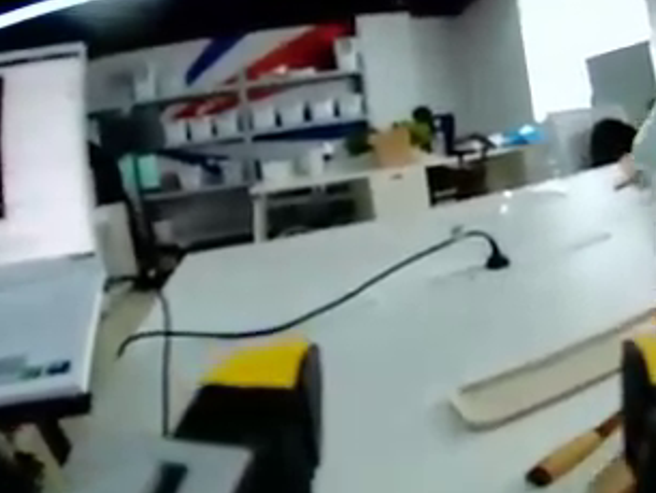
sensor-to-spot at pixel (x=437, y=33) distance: 16.3ft.
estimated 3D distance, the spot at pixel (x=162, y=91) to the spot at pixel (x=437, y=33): 11.2ft.
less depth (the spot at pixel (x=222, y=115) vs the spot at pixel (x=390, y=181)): The spot at pixel (x=390, y=181).
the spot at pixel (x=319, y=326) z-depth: 1.8ft.
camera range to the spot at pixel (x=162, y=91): 15.5ft.
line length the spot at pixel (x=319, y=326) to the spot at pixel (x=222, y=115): 15.2ft.
